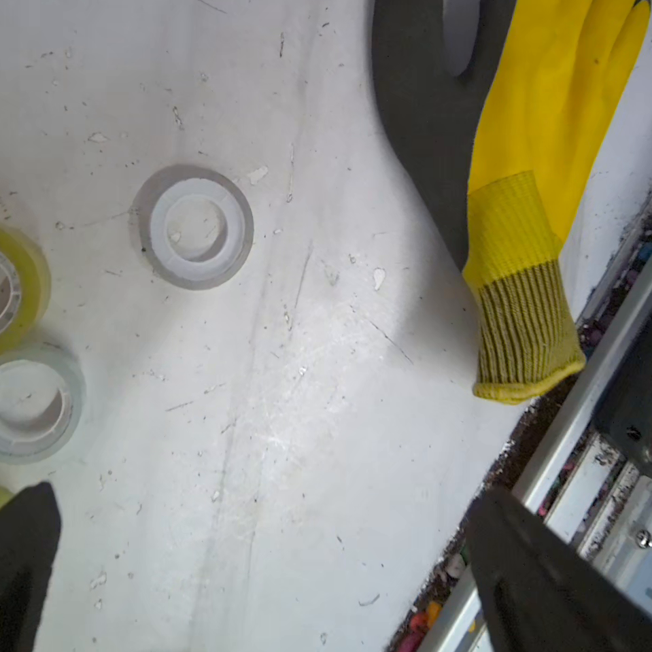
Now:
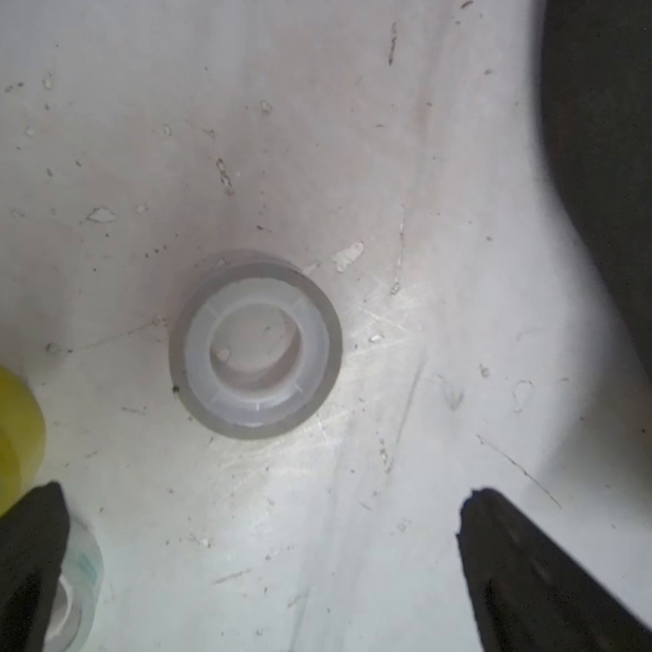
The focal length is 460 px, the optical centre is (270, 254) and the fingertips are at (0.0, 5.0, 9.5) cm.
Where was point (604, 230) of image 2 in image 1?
[413, 158]
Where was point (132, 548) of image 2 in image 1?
[108, 380]
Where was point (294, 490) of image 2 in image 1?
[225, 339]
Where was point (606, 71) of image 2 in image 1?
[401, 61]
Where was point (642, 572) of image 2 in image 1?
[475, 418]
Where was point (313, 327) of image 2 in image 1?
[235, 216]
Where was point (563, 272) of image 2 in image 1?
[398, 195]
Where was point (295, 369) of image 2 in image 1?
[224, 246]
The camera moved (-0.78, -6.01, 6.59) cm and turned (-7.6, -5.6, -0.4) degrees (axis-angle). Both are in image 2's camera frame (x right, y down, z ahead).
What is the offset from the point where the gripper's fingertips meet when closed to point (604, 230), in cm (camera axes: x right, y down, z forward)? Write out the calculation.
Same point in image 1: (413, 158)
Lens distortion: small
Without the rotation = (413, 158) rotated by (7.6, 5.6, 0.4) degrees = (472, 88)
Disparity in y = 88 - 230 = -142 px
Pixels from centre = 88 - 254 = -166 px
Depth = (focal length × move down - pixels from centre × move ahead) / disparity = (460 × (-6.01) - (-166) × 6.59) / (-142) = (-2764.6 - (-1093.94)) / (-142) = -1670.66 / (-142) = 11.8 cm
Right of the camera = (x - centre x) × depth / focal length = (604 - 270) × 11.8 / 460 = 8.6 cm
Down from the camera = (y - centre y) × depth / focal length = (230 - 254) × 11.8 / 460 = -0.6 cm
From the fingertips = (right, down, depth) - fingertips = (8.6, -0.6, 11.8) - (0.0, 5.0, 9.5) = (8.6, -5.6, 2.3) cm
Between the fingers? no
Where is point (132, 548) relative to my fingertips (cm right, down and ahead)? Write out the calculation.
Same point in image 1: (108, 380)
Lens distortion: small
Without the rotation = (108, 380) rotated by (7.6, 5.6, 0.4) degrees = (160, 313)
Disparity in y = 313 - 548 = -235 px
Pixels from centre = 313 - 254 = 59 px
Depth = (focal length × move down - pixels from centre × move ahead) / disparity = (460 × (-6.01) - 59 × 6.59) / (-235) = (-2764.6 - 388.81) / (-235) = -3153.41 / (-235) = 13.4 cm
Right of the camera ≈ -4.0 cm
Down from the camera ≈ 8.1 cm
From the fingertips = (right, down, depth) - fingertips = (-4.0, 8.1, 13.4) - (0.0, 5.0, 9.5) = (-4.0, 3.1, 3.9) cm
Between the fingers? no
